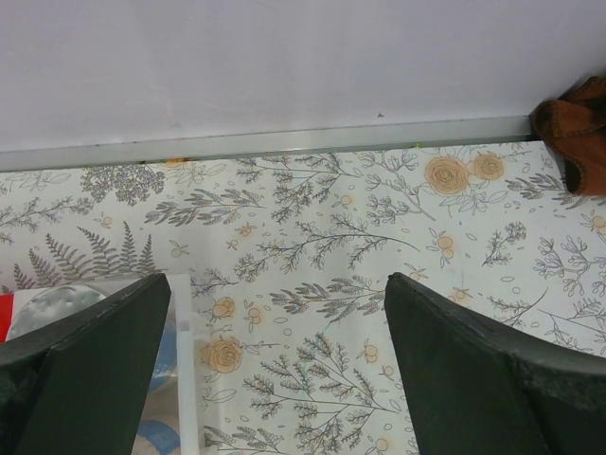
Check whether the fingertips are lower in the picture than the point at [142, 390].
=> no
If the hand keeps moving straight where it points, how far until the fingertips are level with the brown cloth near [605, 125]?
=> approx. 22.3 cm
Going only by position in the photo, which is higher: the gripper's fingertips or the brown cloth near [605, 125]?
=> the brown cloth near [605, 125]
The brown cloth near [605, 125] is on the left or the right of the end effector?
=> right
